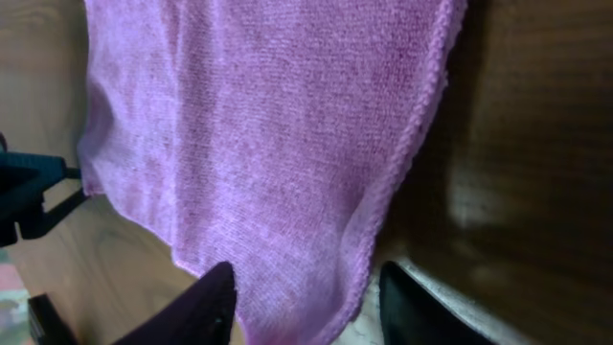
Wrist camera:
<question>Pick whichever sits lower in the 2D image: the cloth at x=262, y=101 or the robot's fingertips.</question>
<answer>the robot's fingertips</answer>
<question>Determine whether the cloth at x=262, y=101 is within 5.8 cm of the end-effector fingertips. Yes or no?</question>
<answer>no</answer>
